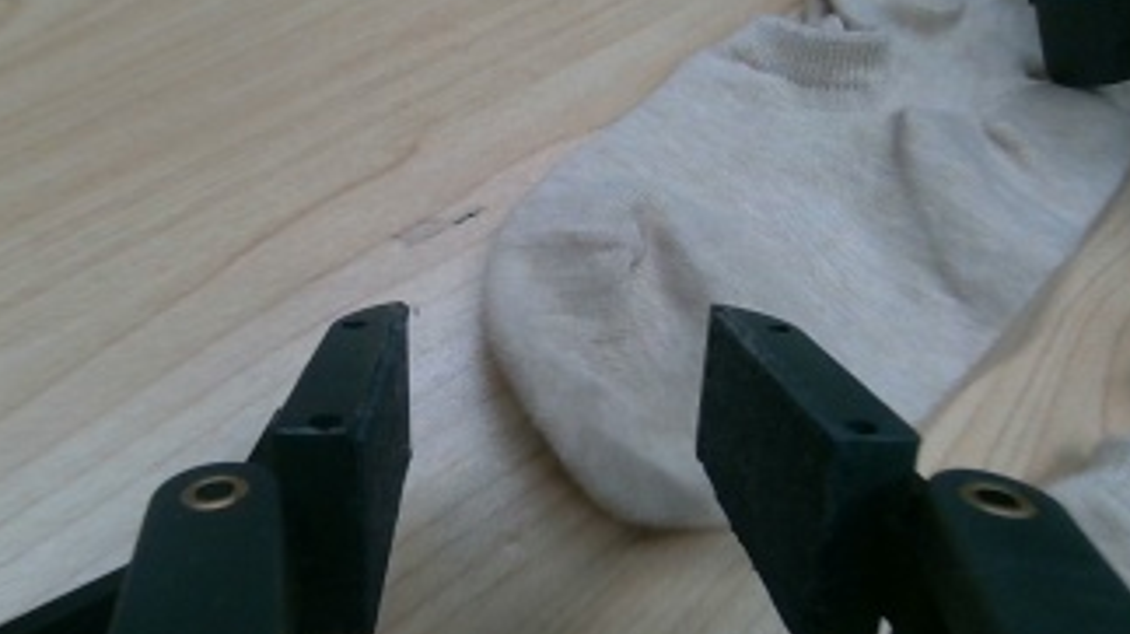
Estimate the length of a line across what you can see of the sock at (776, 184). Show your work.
True size: about 9.0 cm
Edges: (683, 69), (944, 393)
Apparent size = sqrt((944 - 683)^2 + (393 - 69)^2) = 416 px
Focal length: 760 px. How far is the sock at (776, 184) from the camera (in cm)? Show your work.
Depth = focal length * true size / apparent size = 760 * 9.0 / 416 = 16.4 cm
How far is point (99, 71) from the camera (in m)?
0.166
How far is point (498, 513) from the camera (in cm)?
12.1
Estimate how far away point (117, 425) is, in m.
0.125
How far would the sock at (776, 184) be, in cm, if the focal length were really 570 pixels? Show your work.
Depth = focal length * true size / apparent size = 570 * 9.0 / 416 = 12.3 cm
